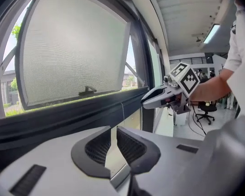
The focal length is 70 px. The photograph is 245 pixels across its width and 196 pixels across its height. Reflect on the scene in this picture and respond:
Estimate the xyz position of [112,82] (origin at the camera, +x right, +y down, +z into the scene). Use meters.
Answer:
(-0.100, -0.151, 0.661)

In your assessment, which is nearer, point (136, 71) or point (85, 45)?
point (85, 45)

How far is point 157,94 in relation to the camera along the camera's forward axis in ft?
0.832

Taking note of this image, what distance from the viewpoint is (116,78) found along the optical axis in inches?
27.13

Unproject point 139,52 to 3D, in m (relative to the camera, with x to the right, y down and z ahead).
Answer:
(0.171, -0.412, 0.554)

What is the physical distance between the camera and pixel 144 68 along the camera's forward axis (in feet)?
1.848

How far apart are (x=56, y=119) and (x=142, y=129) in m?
0.790

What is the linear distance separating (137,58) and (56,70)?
25.65 inches

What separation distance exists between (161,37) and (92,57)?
253.0 centimetres

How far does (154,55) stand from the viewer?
4.859ft

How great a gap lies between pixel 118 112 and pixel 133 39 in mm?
724

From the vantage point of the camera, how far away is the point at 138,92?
401mm

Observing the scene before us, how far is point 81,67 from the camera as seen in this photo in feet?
1.235

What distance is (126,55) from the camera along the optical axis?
62.3 centimetres

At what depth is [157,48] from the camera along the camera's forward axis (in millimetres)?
1789

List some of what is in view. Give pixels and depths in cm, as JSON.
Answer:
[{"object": "bar", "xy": [60, 118], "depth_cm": 10.5}]

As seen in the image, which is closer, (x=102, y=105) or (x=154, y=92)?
(x=102, y=105)
